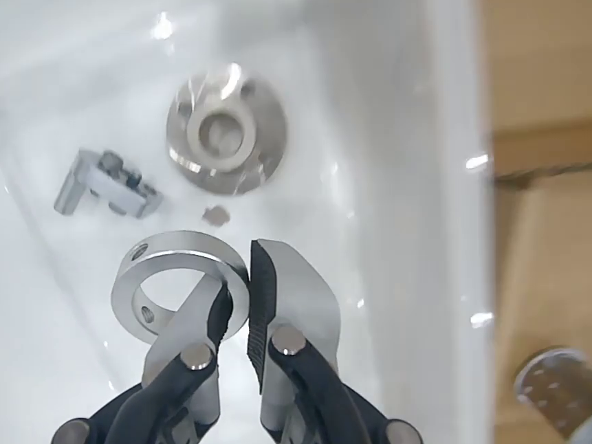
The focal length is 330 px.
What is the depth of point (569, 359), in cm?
18.7
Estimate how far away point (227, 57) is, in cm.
16.2
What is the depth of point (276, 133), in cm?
17.1
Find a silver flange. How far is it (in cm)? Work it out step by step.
Pixel: (227, 122)
Endpoints: (174, 97), (277, 163)
Size in the image = sqrt((277 - 174)^2 + (163 - 97)^2) = 122 px
Actual size ≈ 6.3 cm
Distance = focal length * actual size / size in the image = 330 * 6.3 / 122 = 17.0 cm
